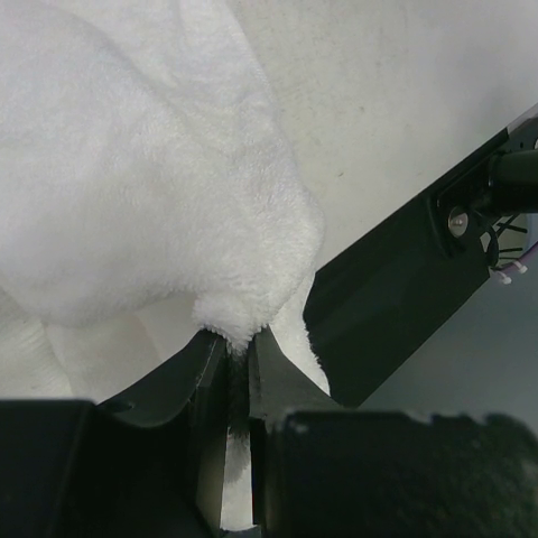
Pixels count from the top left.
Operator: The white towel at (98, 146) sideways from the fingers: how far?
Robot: 7.1 cm to the left.
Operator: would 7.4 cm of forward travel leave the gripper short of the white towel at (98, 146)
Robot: Yes.
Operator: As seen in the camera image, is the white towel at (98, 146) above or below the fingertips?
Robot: Above.
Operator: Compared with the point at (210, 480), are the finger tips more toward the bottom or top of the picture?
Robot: Top.
